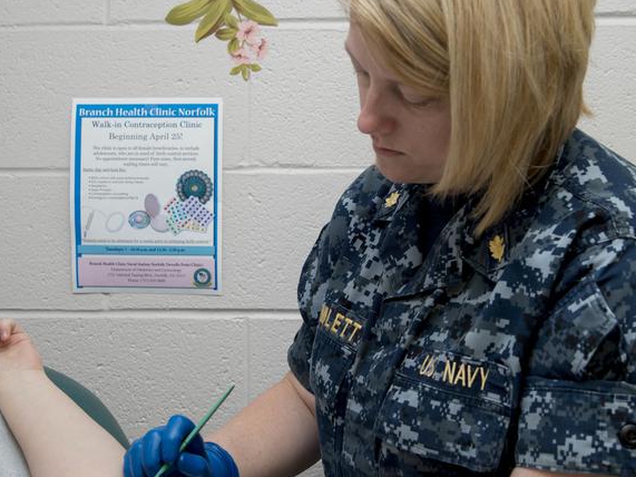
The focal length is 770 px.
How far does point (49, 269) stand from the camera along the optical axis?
1562mm

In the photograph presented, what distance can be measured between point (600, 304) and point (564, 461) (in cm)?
17

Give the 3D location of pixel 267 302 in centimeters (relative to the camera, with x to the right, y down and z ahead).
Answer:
(-10, 13, 154)

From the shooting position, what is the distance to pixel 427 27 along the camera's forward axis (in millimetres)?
835

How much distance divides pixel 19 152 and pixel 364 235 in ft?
2.64

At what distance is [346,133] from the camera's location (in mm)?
1506

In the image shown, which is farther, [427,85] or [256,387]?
[256,387]

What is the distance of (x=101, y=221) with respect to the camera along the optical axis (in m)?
1.54

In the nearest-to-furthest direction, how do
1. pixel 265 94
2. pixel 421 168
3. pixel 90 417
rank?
pixel 421 168
pixel 90 417
pixel 265 94

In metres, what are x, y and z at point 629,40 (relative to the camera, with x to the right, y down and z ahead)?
(0.58, -0.37, 1.45)

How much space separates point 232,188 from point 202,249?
133 mm

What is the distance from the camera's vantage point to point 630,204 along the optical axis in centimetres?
86

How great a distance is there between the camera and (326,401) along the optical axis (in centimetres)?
107

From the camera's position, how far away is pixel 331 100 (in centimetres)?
150

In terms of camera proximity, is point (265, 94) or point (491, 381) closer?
point (491, 381)

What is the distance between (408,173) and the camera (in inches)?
38.5

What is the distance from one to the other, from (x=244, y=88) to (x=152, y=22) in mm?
223

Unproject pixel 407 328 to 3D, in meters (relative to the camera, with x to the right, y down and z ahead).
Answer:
(0.11, 0.11, 0.97)

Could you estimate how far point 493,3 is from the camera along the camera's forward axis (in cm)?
82

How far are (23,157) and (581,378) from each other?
3.88ft

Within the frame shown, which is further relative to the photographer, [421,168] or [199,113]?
[199,113]

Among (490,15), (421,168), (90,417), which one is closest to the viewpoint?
(490,15)

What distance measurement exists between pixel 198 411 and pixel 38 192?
55 centimetres
